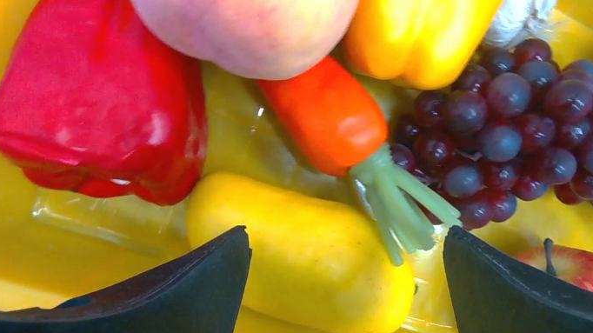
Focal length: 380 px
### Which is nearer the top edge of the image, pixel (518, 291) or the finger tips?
The finger tips

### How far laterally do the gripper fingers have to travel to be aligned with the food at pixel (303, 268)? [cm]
Left by 1.9 cm

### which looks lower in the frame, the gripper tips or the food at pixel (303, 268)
The food at pixel (303, 268)

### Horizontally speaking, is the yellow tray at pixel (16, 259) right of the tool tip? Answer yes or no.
No

